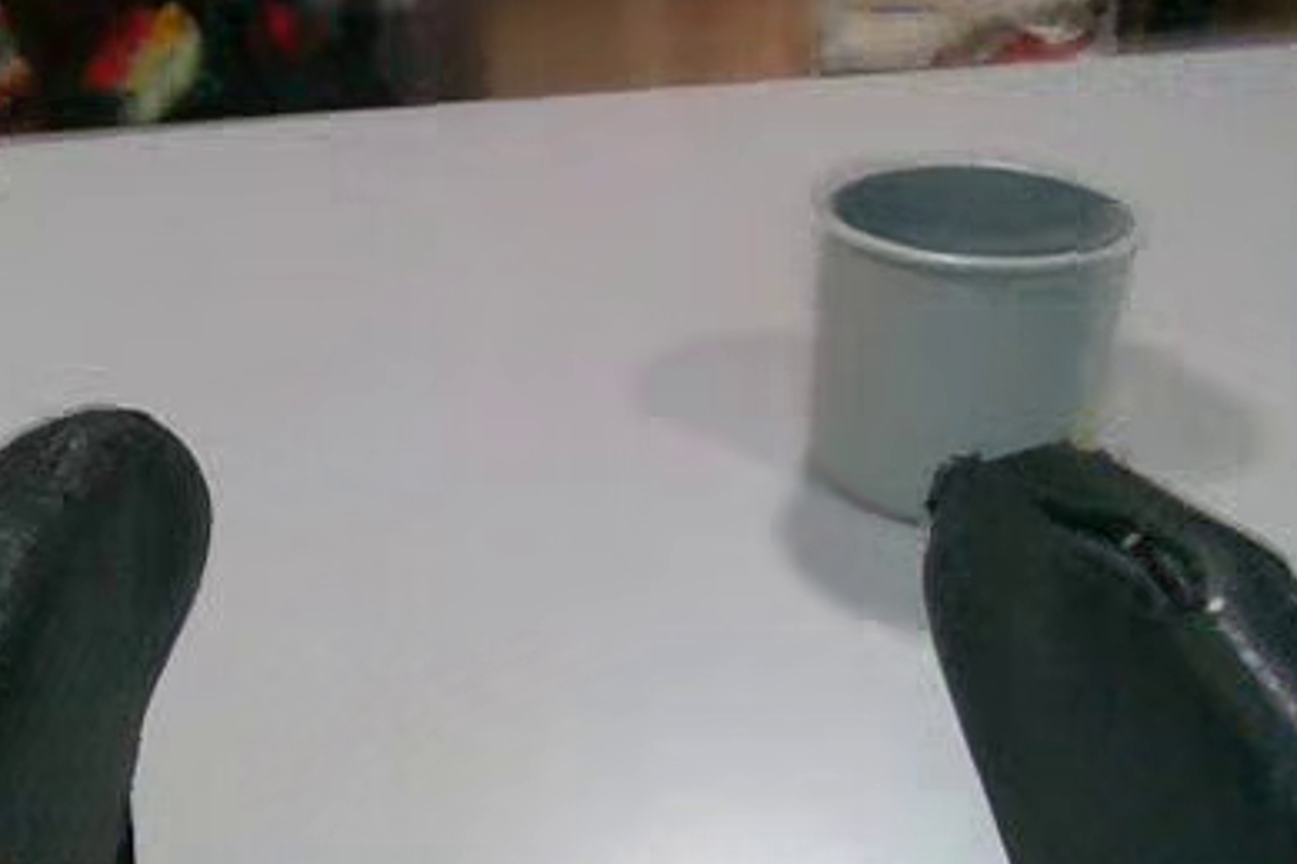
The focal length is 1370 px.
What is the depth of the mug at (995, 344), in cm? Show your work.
Physical span ≈ 7.6 cm
Endpoints: (816, 337), (1112, 350)
Span in the image = sqrt((1112 - 816)^2 + (350 - 337)^2) = 296 px
Distance = focal length * physical span / span in the image = 1370 * 7.6 / 296 = 35.2 cm
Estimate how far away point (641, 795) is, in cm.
29.3
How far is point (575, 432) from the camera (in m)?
0.43
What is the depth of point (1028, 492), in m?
0.09
